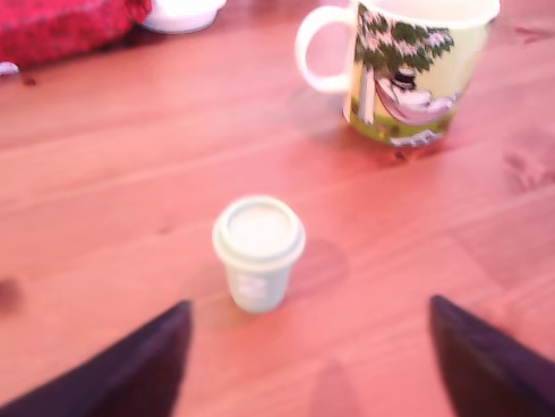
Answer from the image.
Estimate how far from the lens point 517,111 is.
=> 0.34 m
Estimate how far from the lens the coffee cup @ 410,53 is.
=> 0.26 m
Estimate how far from the lens point 154,158 is.
=> 0.29 m
Estimate how far from the lens point 532,116 is.
=> 0.34 m
